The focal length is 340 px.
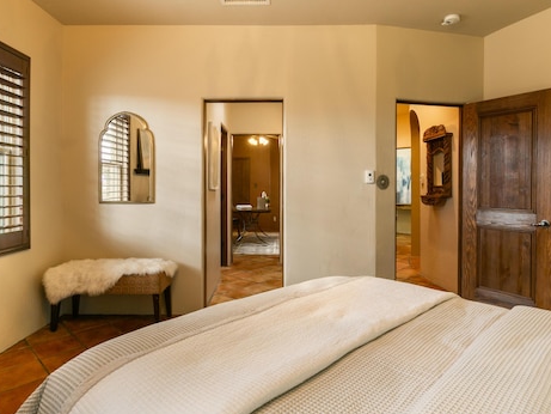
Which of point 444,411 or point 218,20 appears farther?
point 218,20

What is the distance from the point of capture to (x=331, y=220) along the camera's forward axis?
3065mm

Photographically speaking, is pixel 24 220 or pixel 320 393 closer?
pixel 320 393

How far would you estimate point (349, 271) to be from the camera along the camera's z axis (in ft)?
10.1

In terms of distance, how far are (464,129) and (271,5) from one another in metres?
2.08

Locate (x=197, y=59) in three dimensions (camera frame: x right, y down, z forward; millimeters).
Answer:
(-685, -1303, 2957)

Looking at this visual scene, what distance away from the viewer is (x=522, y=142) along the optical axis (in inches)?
112

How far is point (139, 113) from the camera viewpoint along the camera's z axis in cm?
298

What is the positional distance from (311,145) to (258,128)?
2.61 metres

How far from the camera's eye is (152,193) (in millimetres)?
3027

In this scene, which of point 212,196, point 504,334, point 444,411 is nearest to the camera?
point 444,411

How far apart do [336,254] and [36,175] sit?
8.29 feet

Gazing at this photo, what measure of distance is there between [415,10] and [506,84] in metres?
1.14

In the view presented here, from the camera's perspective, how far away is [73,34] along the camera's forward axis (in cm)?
293

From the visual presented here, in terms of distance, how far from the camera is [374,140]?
118 inches

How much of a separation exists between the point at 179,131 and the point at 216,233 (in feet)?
4.34

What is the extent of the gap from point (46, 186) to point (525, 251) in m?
3.95

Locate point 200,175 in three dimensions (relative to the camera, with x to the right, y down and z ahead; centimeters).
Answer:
(-67, -29, 303)

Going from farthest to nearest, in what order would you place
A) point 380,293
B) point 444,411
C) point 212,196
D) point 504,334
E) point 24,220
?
point 212,196
point 24,220
point 380,293
point 504,334
point 444,411

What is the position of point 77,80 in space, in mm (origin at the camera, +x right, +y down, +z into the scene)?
(-1742, -1110, 2944)

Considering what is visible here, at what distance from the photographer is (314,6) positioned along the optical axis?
263 centimetres

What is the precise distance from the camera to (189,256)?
120 inches

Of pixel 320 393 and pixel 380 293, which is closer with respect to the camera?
pixel 320 393
